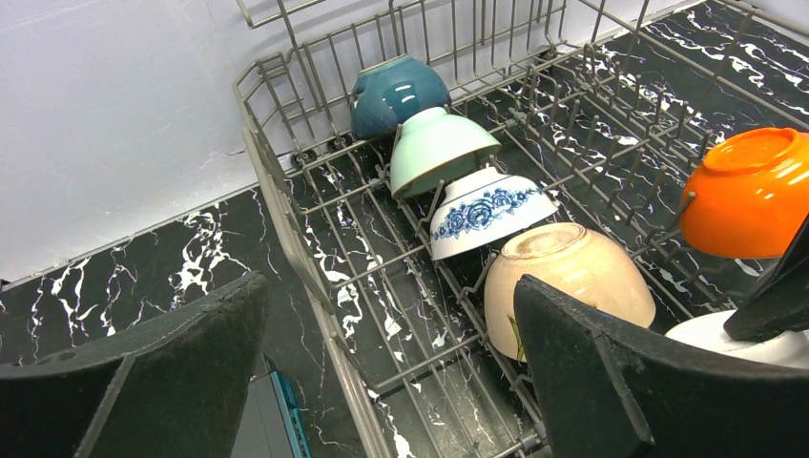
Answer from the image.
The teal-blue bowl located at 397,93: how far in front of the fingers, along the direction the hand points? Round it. 31cm.
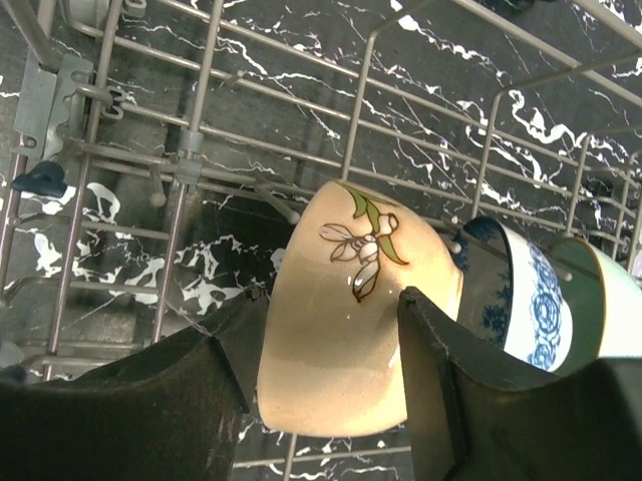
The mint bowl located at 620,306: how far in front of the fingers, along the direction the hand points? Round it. 5cm.
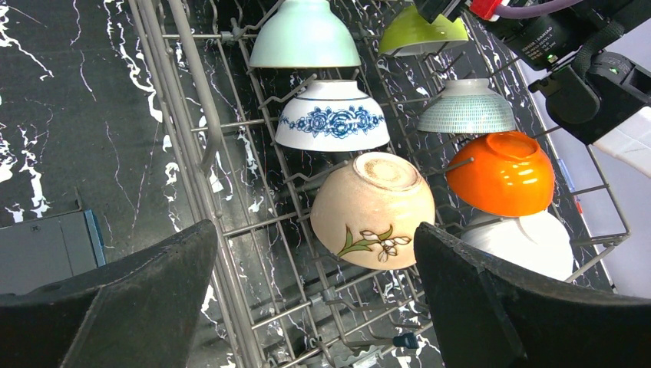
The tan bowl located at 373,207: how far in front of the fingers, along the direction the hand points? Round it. 7cm.
